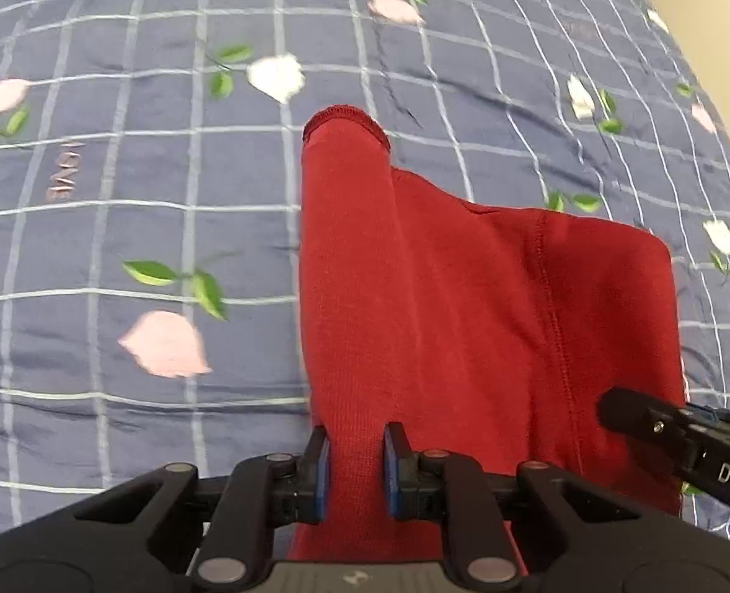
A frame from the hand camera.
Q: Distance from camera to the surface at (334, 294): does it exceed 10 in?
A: No.
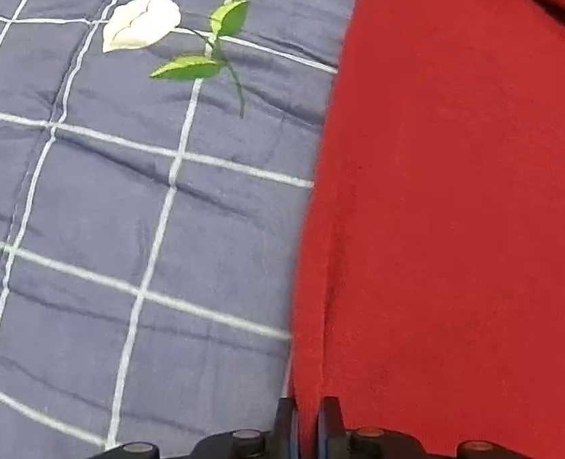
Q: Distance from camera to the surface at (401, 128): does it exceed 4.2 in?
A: Yes.
